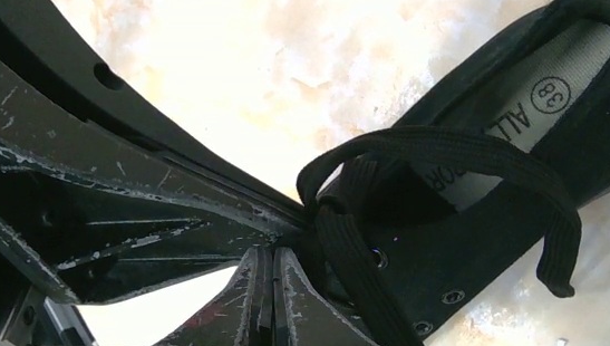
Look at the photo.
**Let me know the depth of the spot at (456,241). Use a full sentence.**
From the lens, the spot at (456,241) is about 6.6 inches away.

**Estimate, in the real 3D scene, the distance from the spot at (55,86) to the spot at (272,63). Use a full sentence.**
The actual distance between the spot at (55,86) and the spot at (272,63) is close to 6.8 inches.

**For the spot at (600,262) and the spot at (55,86), which is farther from the camera? Use a full sentence.**
Comparing how far the spot at (600,262) and the spot at (55,86) are from the camera, the farther is the spot at (600,262).

**Estimate, in the real 3D scene, the distance from the spot at (456,241) to the spot at (224,125). Use a full sentence.**
A string stretched from the spot at (456,241) to the spot at (224,125) would measure 7.3 inches.

**Need the farther of the spot at (272,63) and the spot at (176,289) from the camera. Use a full sentence.**
Of the two, the spot at (272,63) and the spot at (176,289), the farther is the spot at (176,289).

**Which object has the greater depth, the spot at (224,125) or the spot at (136,344)? Use a full sentence.**
For the spot at (224,125) versus the spot at (136,344), the deeper object is the spot at (136,344).

